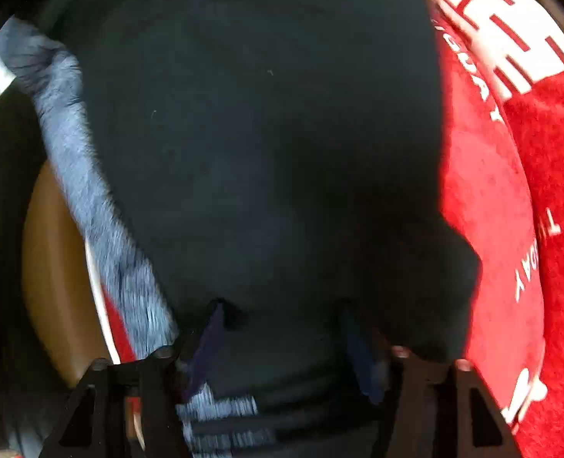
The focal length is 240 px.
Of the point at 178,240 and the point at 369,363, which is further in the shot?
the point at 178,240

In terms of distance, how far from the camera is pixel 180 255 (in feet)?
0.37

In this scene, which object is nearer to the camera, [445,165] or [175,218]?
[175,218]

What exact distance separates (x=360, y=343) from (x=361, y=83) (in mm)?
149

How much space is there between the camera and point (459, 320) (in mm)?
113

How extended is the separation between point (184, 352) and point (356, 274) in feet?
0.29

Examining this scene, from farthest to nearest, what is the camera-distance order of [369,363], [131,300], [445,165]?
1. [445,165]
2. [131,300]
3. [369,363]

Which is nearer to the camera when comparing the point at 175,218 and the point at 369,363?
the point at 369,363

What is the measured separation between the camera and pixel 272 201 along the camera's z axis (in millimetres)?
119

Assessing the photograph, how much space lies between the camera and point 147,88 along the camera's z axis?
0.388 feet

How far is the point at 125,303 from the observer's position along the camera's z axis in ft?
0.36

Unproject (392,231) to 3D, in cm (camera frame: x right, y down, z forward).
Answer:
(6.2, 0.1, 12.4)

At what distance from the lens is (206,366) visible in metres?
0.08

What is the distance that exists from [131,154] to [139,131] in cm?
1.5

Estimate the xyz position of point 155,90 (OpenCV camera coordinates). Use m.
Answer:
(-0.081, -0.092, 0.118)

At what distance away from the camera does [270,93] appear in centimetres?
12.1

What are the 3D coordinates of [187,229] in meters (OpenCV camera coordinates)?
(-0.048, 0.000, 0.114)

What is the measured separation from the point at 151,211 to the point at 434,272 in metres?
0.16

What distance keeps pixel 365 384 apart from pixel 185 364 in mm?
65

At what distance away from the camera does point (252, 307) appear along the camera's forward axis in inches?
4.44

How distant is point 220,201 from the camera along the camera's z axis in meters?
0.12

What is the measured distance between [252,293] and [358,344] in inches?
2.21

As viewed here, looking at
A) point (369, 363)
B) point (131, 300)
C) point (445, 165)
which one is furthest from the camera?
point (445, 165)
